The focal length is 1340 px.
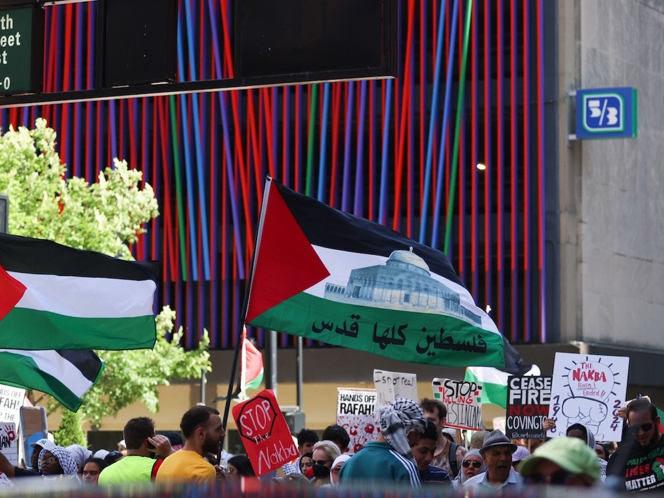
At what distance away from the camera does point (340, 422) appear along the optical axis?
48.1 feet

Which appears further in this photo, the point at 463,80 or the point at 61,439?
the point at 463,80

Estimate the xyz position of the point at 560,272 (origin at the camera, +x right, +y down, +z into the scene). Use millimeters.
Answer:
(6299, 644, 36967)

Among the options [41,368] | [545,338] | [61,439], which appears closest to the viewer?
[41,368]

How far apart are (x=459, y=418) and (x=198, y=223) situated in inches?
1014

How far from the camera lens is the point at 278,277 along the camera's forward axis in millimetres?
10473

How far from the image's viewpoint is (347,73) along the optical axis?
994cm

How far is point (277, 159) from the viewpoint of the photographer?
131 feet

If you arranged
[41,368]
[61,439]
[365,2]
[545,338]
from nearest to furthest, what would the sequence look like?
[365,2]
[41,368]
[61,439]
[545,338]

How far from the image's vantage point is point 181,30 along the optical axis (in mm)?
40147

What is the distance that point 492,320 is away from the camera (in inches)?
443

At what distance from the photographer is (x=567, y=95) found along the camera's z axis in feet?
122

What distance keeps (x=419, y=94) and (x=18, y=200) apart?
13.4 metres

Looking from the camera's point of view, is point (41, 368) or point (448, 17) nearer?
point (41, 368)

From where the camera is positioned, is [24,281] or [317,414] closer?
[24,281]

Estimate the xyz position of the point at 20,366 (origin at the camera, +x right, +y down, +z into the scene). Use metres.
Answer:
(-2.77, 1.04, 11.85)

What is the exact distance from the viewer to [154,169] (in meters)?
40.5

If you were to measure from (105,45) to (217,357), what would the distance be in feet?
98.1

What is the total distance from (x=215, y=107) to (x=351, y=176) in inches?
188

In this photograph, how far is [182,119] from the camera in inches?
1592

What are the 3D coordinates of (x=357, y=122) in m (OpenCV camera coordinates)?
(0.73, -3.69, 39.01)

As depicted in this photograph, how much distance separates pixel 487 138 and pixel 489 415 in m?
7.83

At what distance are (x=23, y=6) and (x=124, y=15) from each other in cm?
88
